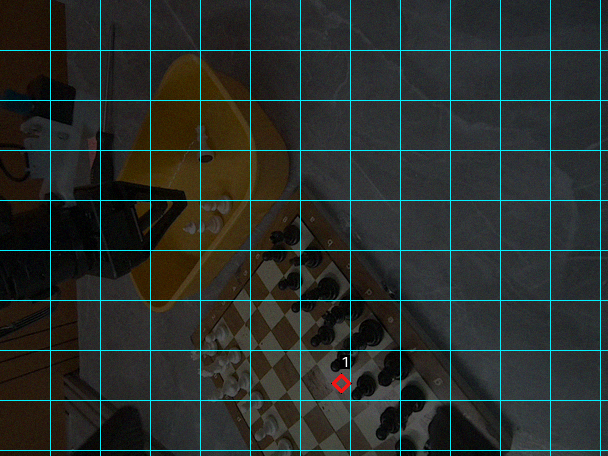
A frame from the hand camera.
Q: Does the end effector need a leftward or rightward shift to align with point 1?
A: It's right for point 1.
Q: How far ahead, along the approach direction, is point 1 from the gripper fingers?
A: About 157 mm along the axis.
